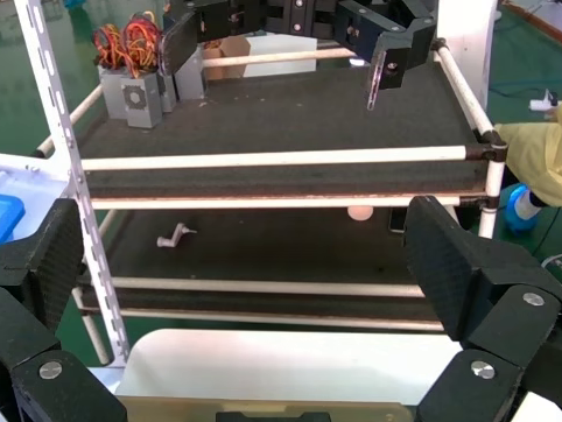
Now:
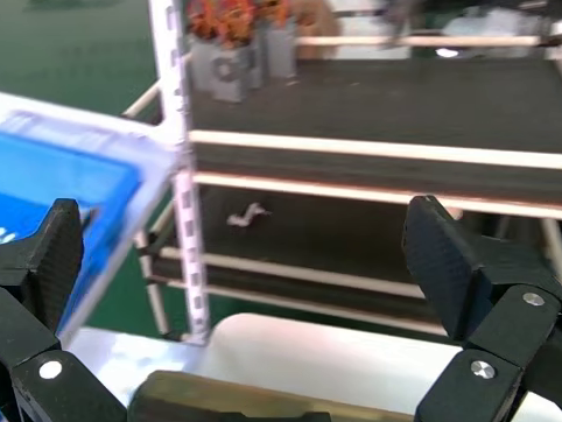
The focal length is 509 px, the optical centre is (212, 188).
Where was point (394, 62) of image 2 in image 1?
[298, 75]
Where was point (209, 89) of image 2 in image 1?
[122, 117]
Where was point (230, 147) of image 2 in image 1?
[143, 171]
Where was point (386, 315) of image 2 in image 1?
[312, 315]
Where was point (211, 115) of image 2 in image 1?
[127, 142]
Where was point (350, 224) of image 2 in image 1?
[274, 233]
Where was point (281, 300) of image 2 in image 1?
[212, 314]
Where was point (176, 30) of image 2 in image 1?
[52, 68]
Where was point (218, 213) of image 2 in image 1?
[146, 237]
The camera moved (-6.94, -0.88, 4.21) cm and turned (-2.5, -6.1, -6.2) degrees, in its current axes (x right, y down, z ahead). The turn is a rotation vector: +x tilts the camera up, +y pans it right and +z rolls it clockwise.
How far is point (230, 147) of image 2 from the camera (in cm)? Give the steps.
Match in image 1: (143, 171)
Lens distortion: small
Without the rotation = (143, 171) rotated by (2.5, 6.1, 6.2) degrees = (201, 145)
Parallax in x = 201 - 230 = -29 px
Pixels from centre = 201 - 212 = -11 px
Depth = (focal length * move right - pixels from centre * move ahead) / parallax = (509 * (-6.94) - (-11) * 4.21) / (-29) = (-3532.46 - (-46.31)) / (-29) = -3486.15 / (-29) = 120.2 cm
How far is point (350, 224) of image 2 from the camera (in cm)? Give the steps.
Match in image 1: (274, 233)
Lens distortion: small
Without the rotation = (274, 233) rotated by (2.5, 6.1, 6.2) degrees = (325, 221)
Parallax in x = 325 - 350 = -25 px
Pixels from centre = 325 - 212 = 113 px
Depth = (focal length * move right - pixels from centre * move ahead) / parallax = (509 * (-6.94) - 113 * 4.21) / (-25) = (-3532.46 - 475.73) / (-25) = -4008.19 / (-25) = 160.3 cm
